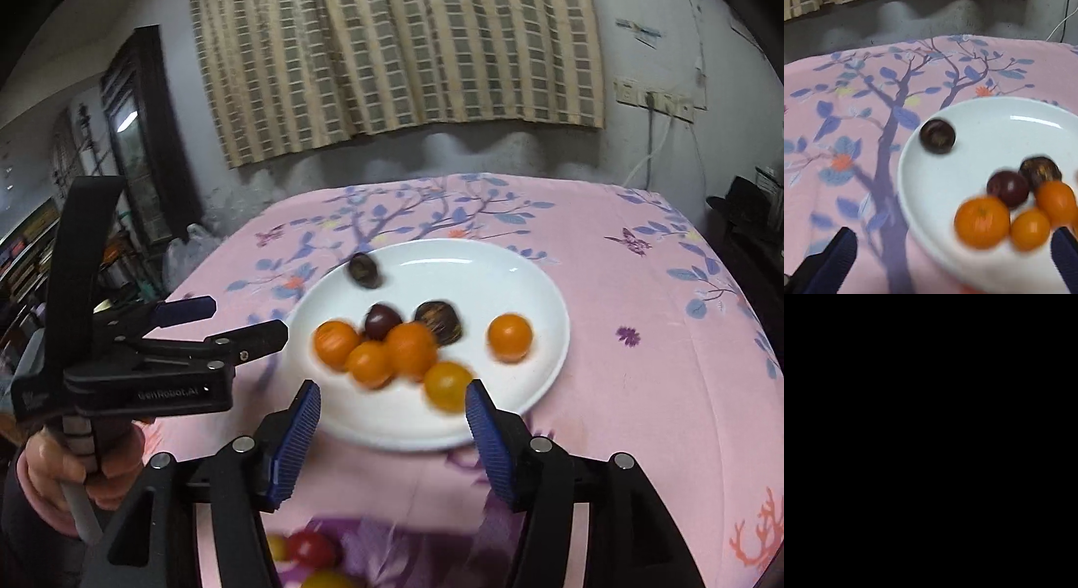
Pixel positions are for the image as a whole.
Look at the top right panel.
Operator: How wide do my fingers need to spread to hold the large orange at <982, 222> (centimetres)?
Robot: 4.4 cm wide.
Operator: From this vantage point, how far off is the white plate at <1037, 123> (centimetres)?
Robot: Looks like 30.8 cm.
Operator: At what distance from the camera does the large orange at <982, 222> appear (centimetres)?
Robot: It's about 18.1 cm away.
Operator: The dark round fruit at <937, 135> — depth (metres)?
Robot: Looks like 0.255 m.
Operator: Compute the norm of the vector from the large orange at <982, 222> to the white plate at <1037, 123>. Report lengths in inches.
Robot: roughly 7.2 in
